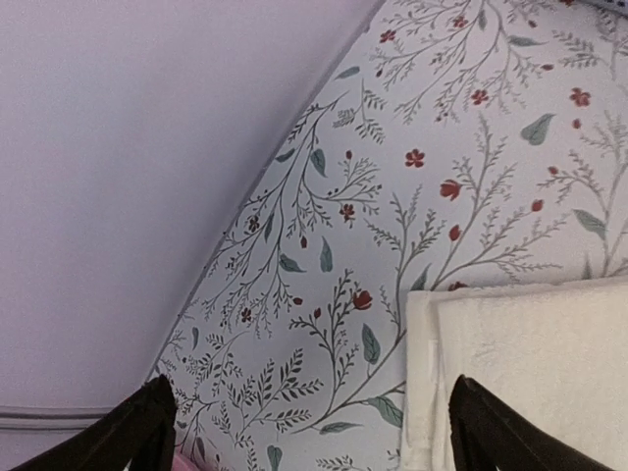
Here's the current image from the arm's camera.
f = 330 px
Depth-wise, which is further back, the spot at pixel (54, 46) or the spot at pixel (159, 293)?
spot at pixel (159, 293)
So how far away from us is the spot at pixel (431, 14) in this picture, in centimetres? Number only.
26.8
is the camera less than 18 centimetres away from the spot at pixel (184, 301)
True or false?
False
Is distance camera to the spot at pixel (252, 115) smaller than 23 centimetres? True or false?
False
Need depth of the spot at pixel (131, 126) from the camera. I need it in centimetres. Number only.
25.8
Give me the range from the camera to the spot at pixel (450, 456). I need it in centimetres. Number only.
17.4
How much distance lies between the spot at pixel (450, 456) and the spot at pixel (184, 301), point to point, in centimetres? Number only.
33.3
